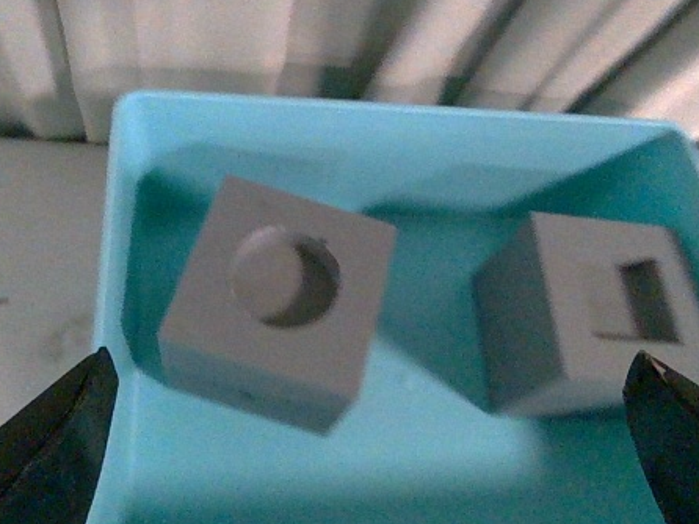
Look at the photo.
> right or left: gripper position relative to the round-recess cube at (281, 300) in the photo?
Right.
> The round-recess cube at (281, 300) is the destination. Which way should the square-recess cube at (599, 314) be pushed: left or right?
Left.
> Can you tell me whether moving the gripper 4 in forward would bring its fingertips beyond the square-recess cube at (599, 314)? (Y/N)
N.
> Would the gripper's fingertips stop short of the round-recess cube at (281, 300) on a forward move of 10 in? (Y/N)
N.
